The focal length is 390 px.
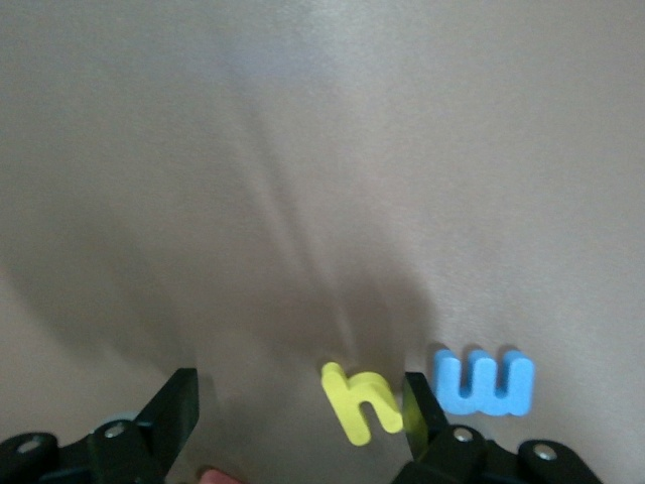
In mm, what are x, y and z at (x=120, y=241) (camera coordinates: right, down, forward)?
(-80, -2, 151)

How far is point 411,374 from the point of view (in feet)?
0.479

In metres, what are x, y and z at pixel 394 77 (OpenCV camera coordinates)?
(0.025, -0.060, 0.139)

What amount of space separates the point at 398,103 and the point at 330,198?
0.042 m

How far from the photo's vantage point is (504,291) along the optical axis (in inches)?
5.91

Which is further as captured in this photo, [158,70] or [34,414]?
[34,414]

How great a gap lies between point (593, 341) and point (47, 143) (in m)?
0.223

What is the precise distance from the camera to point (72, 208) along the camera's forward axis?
15.0 cm

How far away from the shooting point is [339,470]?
0.540 ft

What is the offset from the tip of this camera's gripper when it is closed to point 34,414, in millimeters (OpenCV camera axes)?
(-113, 9, 0)

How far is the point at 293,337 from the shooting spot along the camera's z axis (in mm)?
156

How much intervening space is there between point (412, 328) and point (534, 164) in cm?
7.6

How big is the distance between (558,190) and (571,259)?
0.089 feet

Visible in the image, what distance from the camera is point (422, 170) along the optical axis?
144mm

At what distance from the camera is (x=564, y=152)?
141 mm

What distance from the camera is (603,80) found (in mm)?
137

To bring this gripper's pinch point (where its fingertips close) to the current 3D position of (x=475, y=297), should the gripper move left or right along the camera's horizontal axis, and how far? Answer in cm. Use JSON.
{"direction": "right", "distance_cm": 6.8}

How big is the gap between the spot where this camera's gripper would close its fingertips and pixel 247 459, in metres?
0.036

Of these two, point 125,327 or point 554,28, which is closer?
point 554,28

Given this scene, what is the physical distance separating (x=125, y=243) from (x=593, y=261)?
0.180 metres

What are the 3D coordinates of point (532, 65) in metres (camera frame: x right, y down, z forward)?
(0.073, -0.064, 0.137)

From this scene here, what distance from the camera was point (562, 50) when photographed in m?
0.136

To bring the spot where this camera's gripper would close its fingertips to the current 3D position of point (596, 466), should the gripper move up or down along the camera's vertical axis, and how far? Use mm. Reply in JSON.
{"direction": "down", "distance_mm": 29}

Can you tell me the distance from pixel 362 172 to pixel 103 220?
10.1 centimetres
